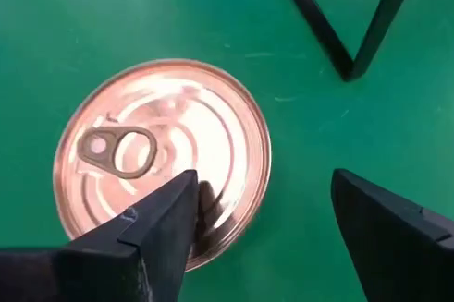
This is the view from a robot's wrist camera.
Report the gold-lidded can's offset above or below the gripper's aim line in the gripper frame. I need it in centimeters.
Up: 0.3cm

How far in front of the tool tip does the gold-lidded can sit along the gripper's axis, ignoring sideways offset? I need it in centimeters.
1.7cm

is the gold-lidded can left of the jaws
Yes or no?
Yes

